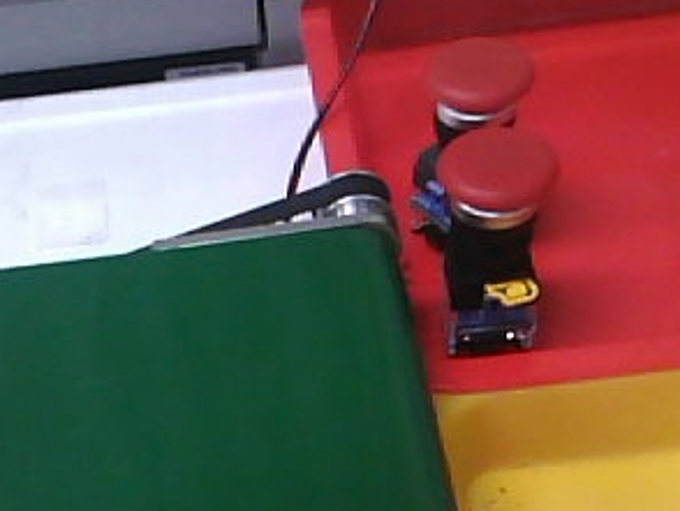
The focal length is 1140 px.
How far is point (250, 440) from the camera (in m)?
0.314
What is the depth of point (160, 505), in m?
0.304
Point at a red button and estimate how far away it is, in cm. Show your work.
Position in the image: (493, 172)
Edge pixels: (438, 171), (556, 171)
Span in pixels = 556 - 438 = 118 px
Actual span ≈ 3.6 cm
Depth = focal length × actual span / span in pixels = 1140 × 3.6 / 118 = 34.8 cm
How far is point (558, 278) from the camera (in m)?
0.435
